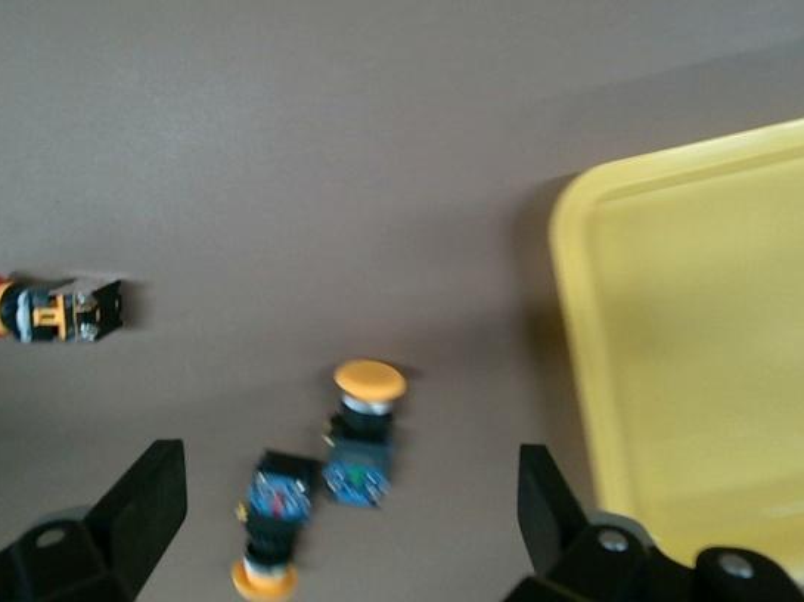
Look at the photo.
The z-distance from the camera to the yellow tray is 0.331 m.
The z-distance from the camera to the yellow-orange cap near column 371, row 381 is 0.323 m.
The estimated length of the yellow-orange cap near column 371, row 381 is 0.039 m.
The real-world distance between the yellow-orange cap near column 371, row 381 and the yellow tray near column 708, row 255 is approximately 0.209 m.
